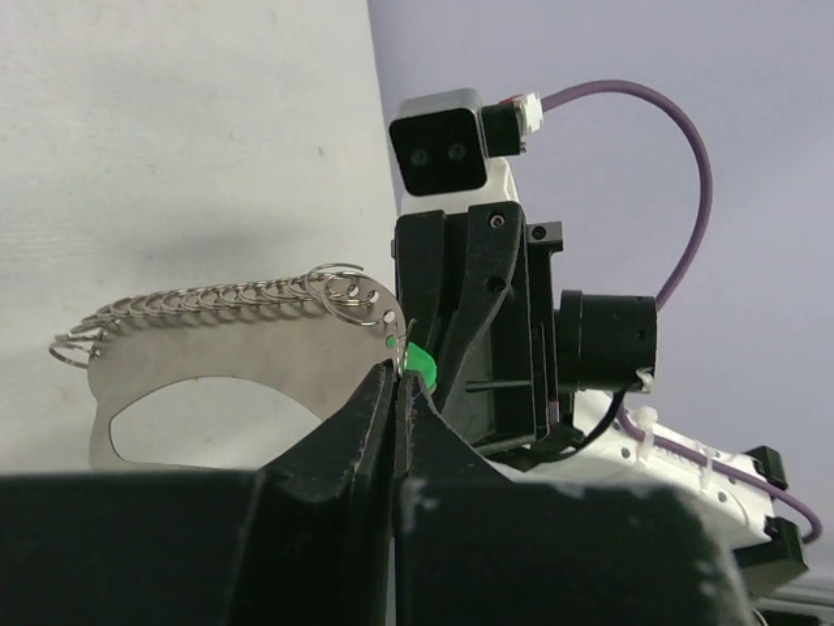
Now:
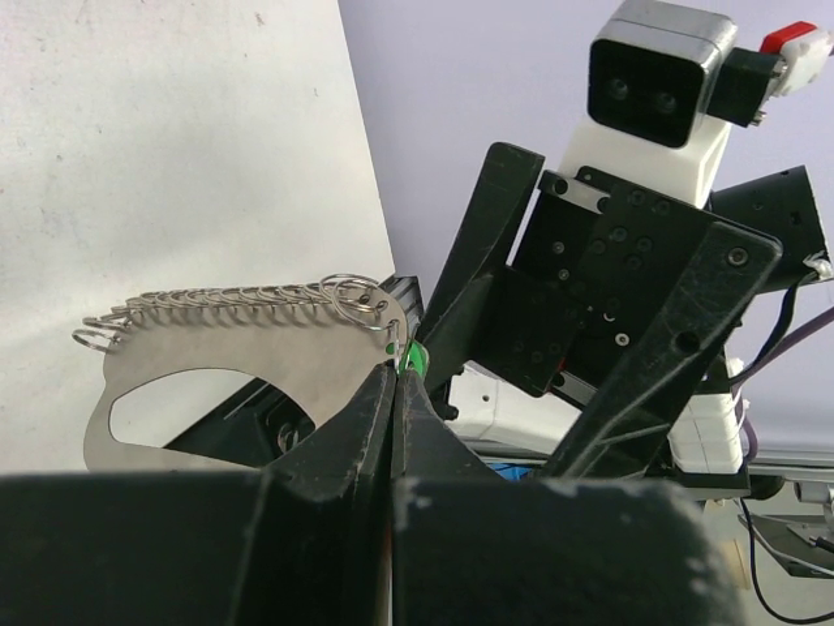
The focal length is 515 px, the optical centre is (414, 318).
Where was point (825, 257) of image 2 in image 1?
moved
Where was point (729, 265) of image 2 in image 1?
moved
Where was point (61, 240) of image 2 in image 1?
hidden
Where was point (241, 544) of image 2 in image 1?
on the gripper
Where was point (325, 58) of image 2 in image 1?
[371, 182]
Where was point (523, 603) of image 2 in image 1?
on the gripper
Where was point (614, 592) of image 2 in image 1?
on the gripper
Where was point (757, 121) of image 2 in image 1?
moved
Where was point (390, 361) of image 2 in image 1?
moved
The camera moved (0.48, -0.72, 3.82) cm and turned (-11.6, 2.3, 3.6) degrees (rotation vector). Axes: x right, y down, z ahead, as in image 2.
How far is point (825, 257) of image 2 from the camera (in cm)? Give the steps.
In image 1: it moved, so can't triangulate
Depth ≈ 22.0 cm
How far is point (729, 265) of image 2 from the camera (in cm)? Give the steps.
In image 1: it moved, so can't triangulate
Depth ≈ 16.9 cm
